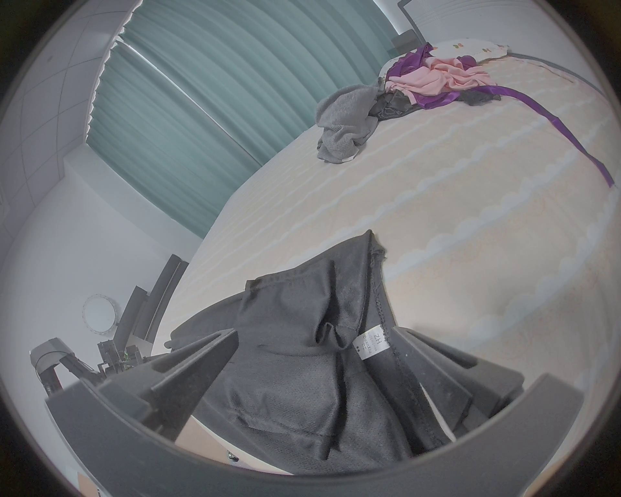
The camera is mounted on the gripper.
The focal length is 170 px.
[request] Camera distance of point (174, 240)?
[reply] 199.8 cm
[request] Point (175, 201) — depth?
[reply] 185.3 cm
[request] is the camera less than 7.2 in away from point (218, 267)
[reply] no
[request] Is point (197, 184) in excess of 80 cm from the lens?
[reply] yes
